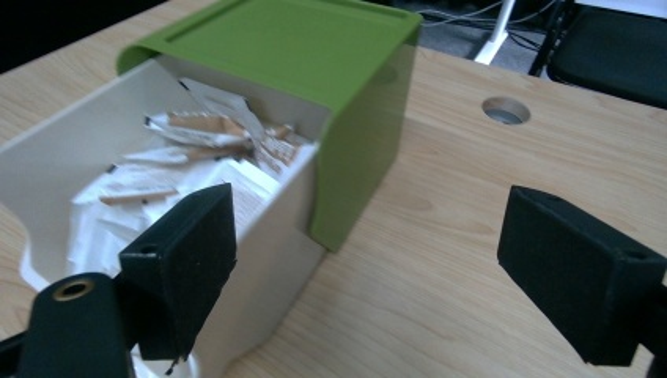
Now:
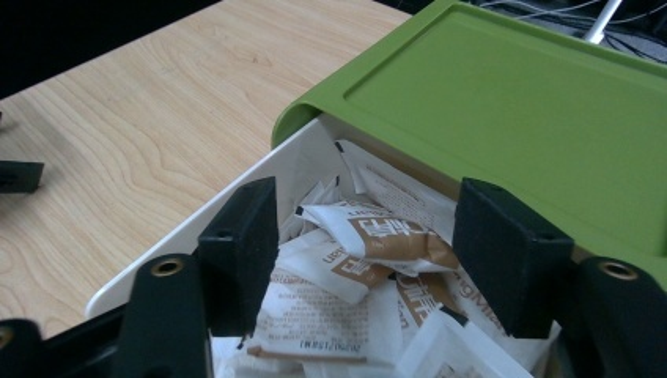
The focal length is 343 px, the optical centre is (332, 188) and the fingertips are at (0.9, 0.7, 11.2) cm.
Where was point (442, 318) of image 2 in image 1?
[227, 162]
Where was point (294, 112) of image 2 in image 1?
[132, 53]
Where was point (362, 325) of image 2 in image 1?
[180, 177]
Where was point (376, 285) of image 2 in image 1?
[200, 159]
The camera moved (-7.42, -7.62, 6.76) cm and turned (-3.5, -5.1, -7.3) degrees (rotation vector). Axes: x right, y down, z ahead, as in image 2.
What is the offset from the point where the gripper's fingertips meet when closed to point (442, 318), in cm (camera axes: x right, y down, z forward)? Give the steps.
Match in image 1: (227, 162)
Lens distortion: small
Corrected for the turn = (227, 162) rotated by (3.5, 5.1, 7.3) degrees = (264, 131)
Shift in y = 131 - 318 = -187 px
Pixels from centre = 131 - 188 = -57 px
Depth = (focal length * move down - pixels from centre * move ahead) / shift = (343 * (-7.62) - (-57) * 6.76) / (-187) = (-2613.66 - (-385.32)) / (-187) = -2228.34 / (-187) = 11.9 cm
Right of the camera = (x - centre x) * depth / focal length = (442 - 332) * 11.9 / 343 = 3.8 cm
Down from the camera = (y - centre y) * depth / focal length = (318 - 188) * 11.9 / 343 = 4.5 cm
From the fingertips = (right, down, depth) - fingertips = (3.8, 4.5, 11.9) - (0.9, 0.7, 11.2) = (2.9, 3.8, 0.7) cm
Would closing now pinch that exact spot? no
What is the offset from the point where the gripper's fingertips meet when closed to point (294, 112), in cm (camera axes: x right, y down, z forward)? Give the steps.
Match in image 1: (132, 53)
Lens distortion: small
Corrected for the turn = (132, 53) rotated by (3.5, 5.1, 7.3) degrees = (185, 13)
Shift in x = 185 - 294 = -109 px
Pixels from centre = 185 - 332 = -147 px
Depth = (focal length * move right - pixels from centre * move ahead) / shift = (343 * (-7.42) - (-147) * 6.76) / (-109) = (-2545.06 - (-993.72)) / (-109) = -1551.34 / (-109) = 14.2 cm
Right of the camera = (x - centre x) * depth / focal length = (294 - 332) * 14.2 / 343 = -1.6 cm
Down from the camera = (y - centre y) * depth / focal length = (112 - 188) * 14.2 / 343 = -3.1 cm
From the fingertips = (right, down, depth) - fingertips = (-1.6, -3.1, 14.2) - (0.9, 0.7, 11.2) = (-2.5, -3.8, 3.0) cm
Would closing now pinch that exact spot? no
